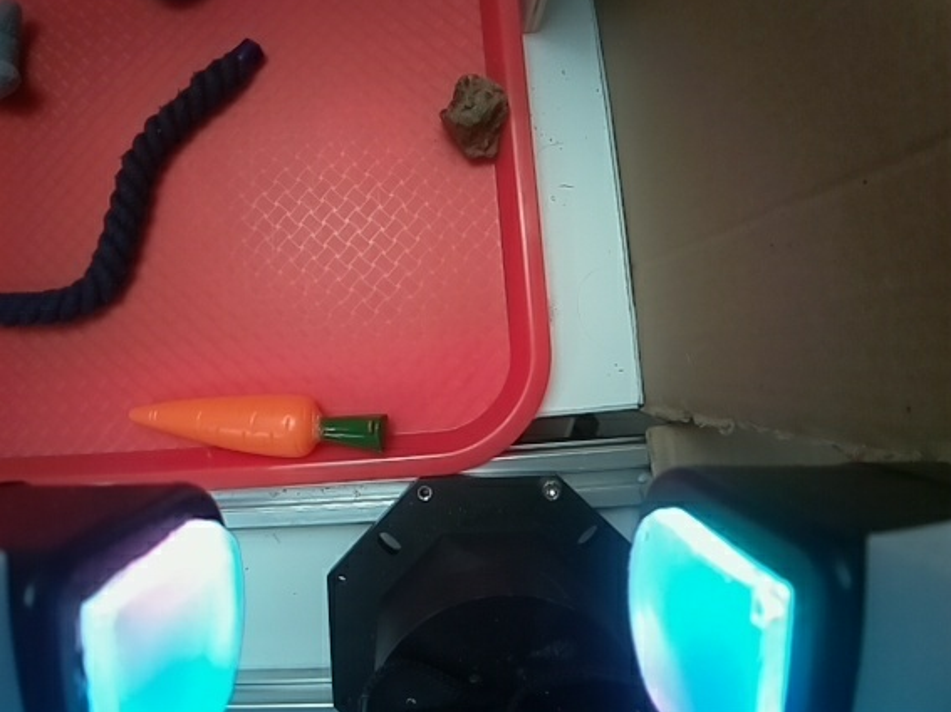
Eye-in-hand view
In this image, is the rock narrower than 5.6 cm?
yes
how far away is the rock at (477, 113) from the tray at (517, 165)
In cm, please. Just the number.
3
